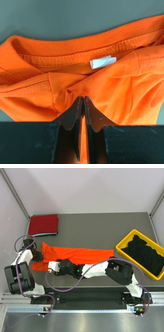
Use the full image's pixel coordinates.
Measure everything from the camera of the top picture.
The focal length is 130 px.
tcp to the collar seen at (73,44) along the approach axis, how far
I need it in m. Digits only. 0.031
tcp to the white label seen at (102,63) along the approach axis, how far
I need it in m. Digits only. 0.026
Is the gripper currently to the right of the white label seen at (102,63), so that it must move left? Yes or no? no
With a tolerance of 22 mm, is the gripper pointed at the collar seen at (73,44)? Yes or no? no
